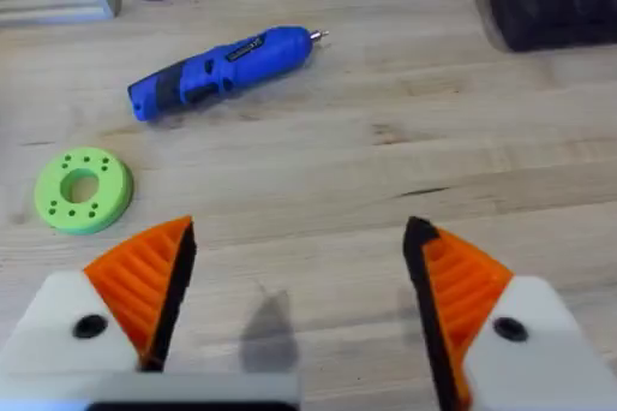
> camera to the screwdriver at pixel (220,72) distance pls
0.453 meters.
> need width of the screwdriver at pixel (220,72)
0.049 meters.
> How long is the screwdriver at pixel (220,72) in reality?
0.221 meters.
